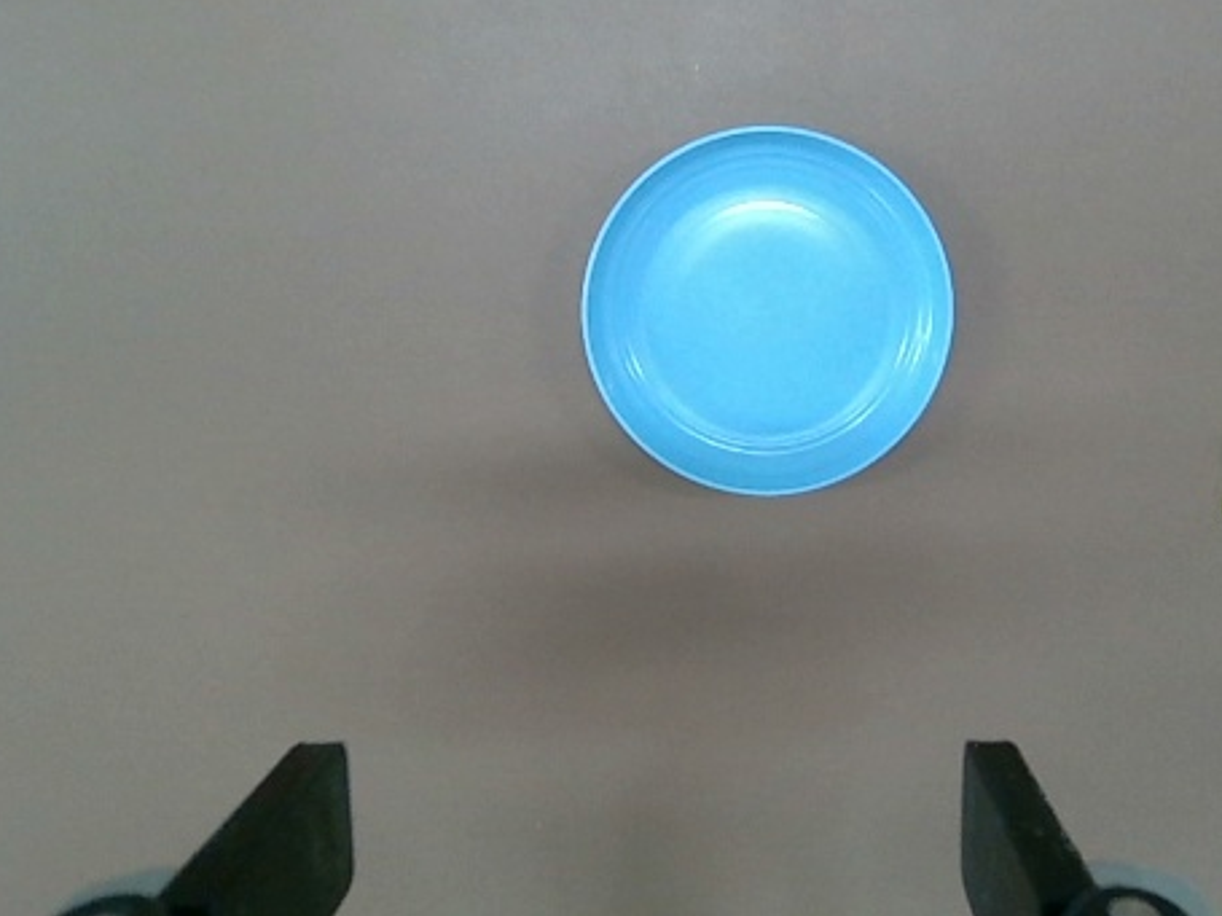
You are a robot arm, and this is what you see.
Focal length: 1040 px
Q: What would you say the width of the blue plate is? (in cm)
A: 19.6
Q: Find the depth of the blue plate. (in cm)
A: 57.3
